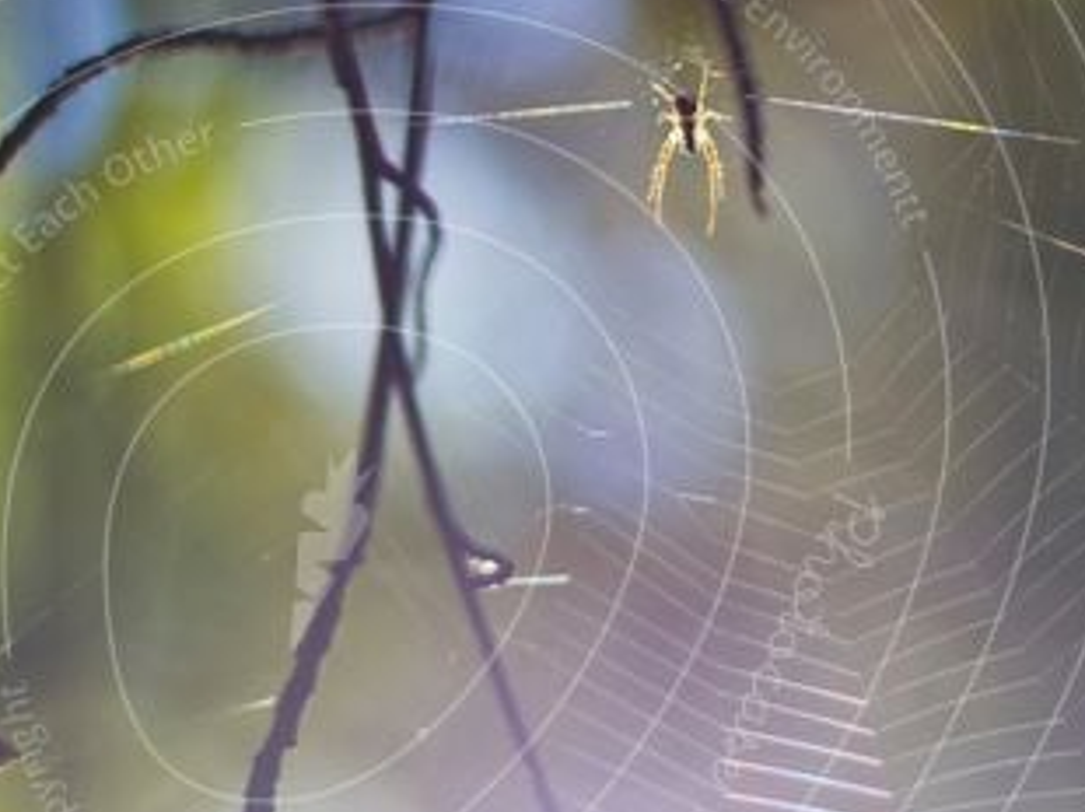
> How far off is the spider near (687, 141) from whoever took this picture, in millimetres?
330 millimetres.
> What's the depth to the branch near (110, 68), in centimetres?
33.2 centimetres.
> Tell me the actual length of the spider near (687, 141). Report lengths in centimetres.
1.9 centimetres.
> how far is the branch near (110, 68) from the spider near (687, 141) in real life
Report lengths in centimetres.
6.3 centimetres.
